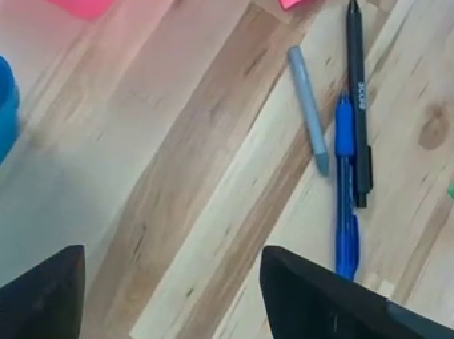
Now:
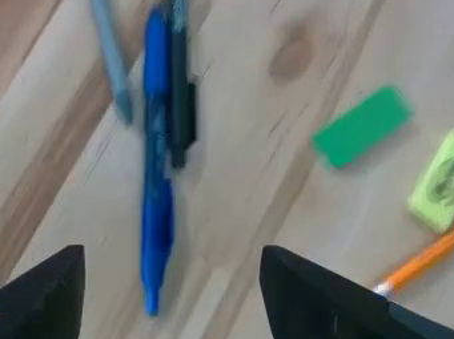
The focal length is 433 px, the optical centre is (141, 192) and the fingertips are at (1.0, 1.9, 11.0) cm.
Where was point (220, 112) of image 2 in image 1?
[384, 169]
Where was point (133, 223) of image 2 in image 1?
[328, 245]
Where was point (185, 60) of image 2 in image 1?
[366, 131]
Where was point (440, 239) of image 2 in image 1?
out of view
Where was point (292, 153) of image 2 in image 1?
[435, 201]
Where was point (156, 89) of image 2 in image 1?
[345, 151]
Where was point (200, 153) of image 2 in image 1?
[372, 198]
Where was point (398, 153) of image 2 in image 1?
out of view
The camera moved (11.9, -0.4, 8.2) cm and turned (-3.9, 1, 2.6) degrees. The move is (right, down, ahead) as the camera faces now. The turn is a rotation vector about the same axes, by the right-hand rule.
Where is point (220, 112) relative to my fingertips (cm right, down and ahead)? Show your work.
Same point in image 1: (384, 169)
Lens distortion: small
Without the rotation = (384, 169) rotated by (3.9, -1, -2.6) degrees = (374, 129)
Shift in x = 374 − 220 = 154 px
Pixels from centre = 374 − 141 = 233 px
Depth = (focal length × move right − pixels from centre × move ahead) ÷ shift = (433 × 11.9 − 233 × 8.2) ÷ 154 = (5152.7 − 1910.6) ÷ 154 = 3242.1 ÷ 154 = 21.1 cm
Right of the camera = (x − centre x) × depth ÷ focal length = (220 − 141) × 21.1 ÷ 433 = 3.8 cm
Down from the camera = (y − centre y) × depth ÷ focal length = (112 − 192) × 21.1 ÷ 433 = -3.9 cm
Offset = (right, down, depth) − fingertips = (3.8, -3.9, 21.1) − (1.0, 1.9, 11.0) = (2.8, -5.8, 10.1) cm
Would the fingertips close on that exact spot? no
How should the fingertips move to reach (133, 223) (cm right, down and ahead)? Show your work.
Same point in image 1: (328, 245)
Lens distortion: small
Without the rotation = (328, 245) rotated by (3.9, -1, -2.6) degrees = (320, 207)
Shift in x = 320 − 133 = 187 px
Pixels from centre = 320 − 141 = 179 px
Depth = (focal length × move right − pixels from centre × move ahead) ÷ shift = (433 × 11.9 − 179 × 8.2) ÷ 187 = (5152.7 − 1467.8) ÷ 187 = 3684.9 ÷ 187 = 19.7 cm
Right of the camera = (x − centre x) × depth ÷ focal length = (133 − 141) × 19.7 ÷ 433 = -0.4 cm
Down from the camera = (y − centre y) × depth ÷ focal length = (223 − 192) × 19.7 ÷ 433 = 1.4 cm
Offset = (right, down, depth) − fingertips = (-0.4, 1.4, 19.7) − (1.0, 1.9, 11.0) = (-1.4, -0.5, 8.7) cm
Would the fingertips close on that exact spot? no
